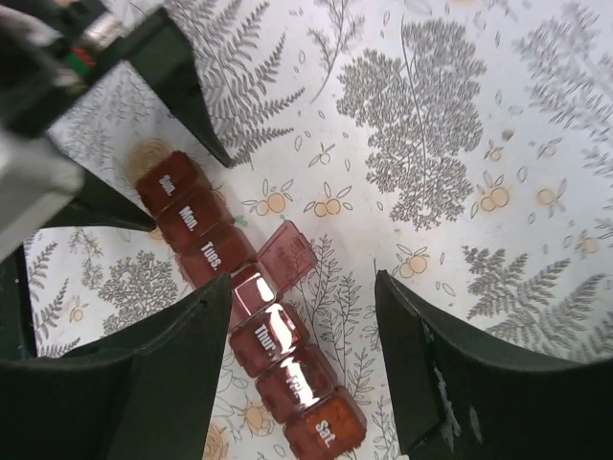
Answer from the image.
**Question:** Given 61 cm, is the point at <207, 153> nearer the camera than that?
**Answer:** Yes.

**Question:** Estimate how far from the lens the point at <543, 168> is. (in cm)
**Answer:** 21.0

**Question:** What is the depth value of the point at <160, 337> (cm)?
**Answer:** 8.4

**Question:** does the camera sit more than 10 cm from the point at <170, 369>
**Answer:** No.

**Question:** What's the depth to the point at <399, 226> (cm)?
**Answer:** 22.3

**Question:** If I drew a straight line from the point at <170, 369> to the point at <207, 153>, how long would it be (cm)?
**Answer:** 19.5

